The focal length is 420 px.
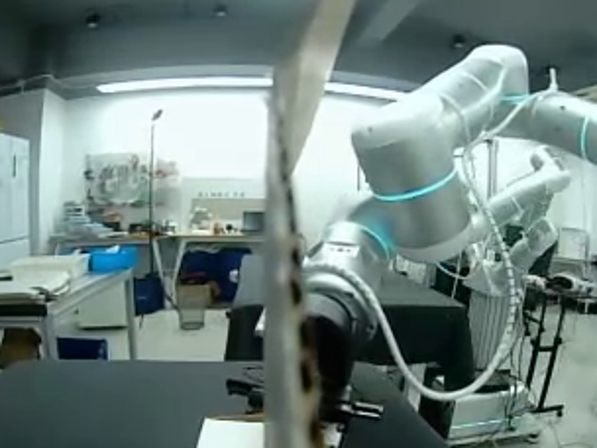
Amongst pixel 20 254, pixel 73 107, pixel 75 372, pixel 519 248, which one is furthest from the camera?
pixel 73 107

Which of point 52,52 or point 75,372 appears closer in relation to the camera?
point 75,372

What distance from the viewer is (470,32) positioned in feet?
13.783

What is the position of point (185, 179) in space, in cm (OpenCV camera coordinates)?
(-128.4, -54.4, 466.9)

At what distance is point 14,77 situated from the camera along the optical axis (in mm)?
3583

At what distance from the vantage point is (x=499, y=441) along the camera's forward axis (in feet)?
5.365

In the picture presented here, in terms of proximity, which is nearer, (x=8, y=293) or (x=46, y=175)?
(x=8, y=293)

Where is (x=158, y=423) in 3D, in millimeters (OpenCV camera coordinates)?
(-180, 248, 460)

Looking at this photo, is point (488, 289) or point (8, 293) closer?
point (8, 293)

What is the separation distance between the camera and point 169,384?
58.3 centimetres

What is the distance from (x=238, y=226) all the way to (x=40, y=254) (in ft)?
7.349

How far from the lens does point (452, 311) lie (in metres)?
1.213

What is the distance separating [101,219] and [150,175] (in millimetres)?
774

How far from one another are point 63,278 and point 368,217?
51.37 inches

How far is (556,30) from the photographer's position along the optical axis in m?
3.563

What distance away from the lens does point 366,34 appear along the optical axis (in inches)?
159.21

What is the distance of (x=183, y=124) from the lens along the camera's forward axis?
471.5 centimetres

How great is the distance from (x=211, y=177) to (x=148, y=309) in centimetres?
168.9

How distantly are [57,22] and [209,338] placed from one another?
3937 millimetres

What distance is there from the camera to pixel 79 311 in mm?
3408

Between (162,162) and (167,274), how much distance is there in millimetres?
1318

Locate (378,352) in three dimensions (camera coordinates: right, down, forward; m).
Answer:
(0.241, 0.375, 1.173)

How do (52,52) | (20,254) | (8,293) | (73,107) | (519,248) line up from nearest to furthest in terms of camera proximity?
(8,293) < (519,248) < (20,254) < (52,52) < (73,107)
